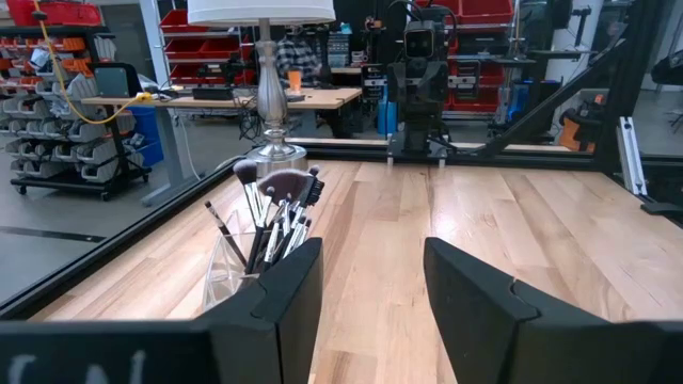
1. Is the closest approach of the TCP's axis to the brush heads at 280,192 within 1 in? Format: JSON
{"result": false}
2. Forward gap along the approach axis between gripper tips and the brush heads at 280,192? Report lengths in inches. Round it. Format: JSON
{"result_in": 8}
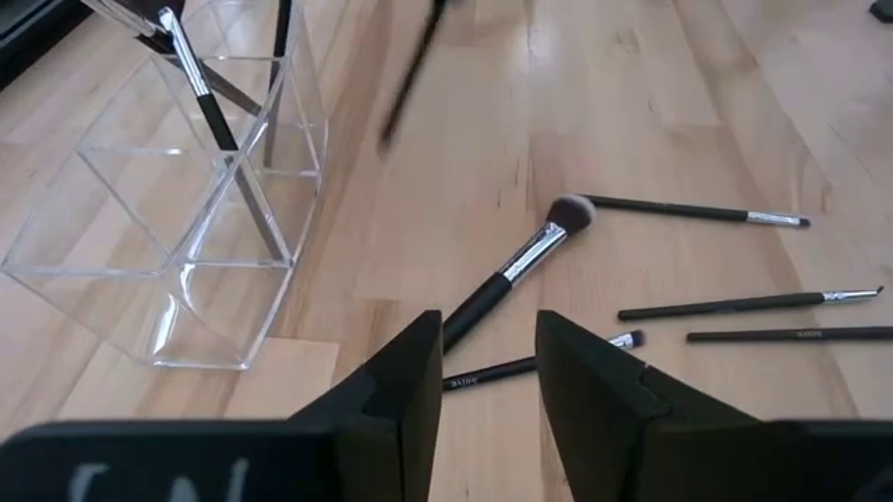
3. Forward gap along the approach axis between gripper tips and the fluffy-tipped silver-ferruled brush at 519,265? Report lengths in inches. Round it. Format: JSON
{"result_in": 5}
